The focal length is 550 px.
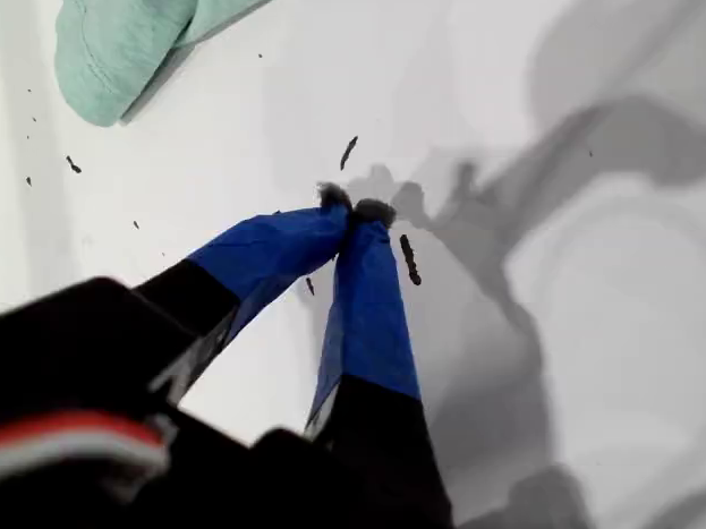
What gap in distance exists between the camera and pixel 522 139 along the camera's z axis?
11.8 cm

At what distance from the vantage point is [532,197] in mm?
120

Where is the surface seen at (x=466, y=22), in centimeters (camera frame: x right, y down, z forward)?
(2.4, -5.1, 11.9)

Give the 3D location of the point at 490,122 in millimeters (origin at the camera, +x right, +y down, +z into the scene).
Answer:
(30, -31, 121)

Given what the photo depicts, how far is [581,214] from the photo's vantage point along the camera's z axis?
11.6cm

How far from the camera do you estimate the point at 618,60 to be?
10.8cm

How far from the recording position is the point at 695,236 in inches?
4.22

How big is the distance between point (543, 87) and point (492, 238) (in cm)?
3.3

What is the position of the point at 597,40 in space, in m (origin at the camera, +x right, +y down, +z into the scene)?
(0.047, -0.043, 0.108)

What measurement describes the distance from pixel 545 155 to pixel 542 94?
1.2 centimetres

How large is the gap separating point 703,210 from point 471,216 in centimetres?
4.4

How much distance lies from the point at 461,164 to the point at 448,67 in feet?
0.07

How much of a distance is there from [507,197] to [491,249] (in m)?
0.01

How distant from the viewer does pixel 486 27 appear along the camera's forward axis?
0.12 meters

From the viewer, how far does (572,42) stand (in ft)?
0.36

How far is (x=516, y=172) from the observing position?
121 mm

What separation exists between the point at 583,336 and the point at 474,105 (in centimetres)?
5.5

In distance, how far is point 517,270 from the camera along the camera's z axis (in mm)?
125
